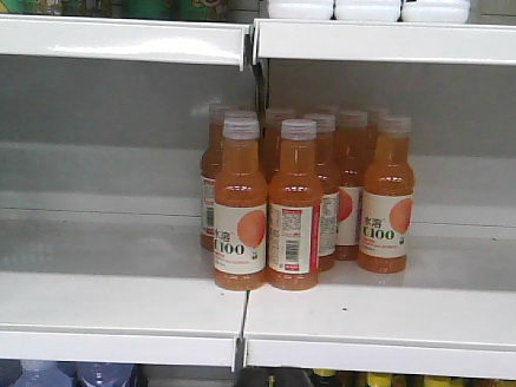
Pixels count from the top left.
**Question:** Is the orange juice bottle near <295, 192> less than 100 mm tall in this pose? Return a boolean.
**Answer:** false

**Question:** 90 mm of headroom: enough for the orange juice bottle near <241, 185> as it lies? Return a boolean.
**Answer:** false

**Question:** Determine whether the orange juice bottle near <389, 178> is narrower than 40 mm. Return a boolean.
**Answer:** false

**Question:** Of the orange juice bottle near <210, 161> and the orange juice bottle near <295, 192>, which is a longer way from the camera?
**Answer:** orange juice bottle near <210, 161>

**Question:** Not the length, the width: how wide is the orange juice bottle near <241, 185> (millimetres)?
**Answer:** 58

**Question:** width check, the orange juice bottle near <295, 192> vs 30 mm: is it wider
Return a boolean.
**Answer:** true

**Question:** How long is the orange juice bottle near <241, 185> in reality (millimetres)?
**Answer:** 197

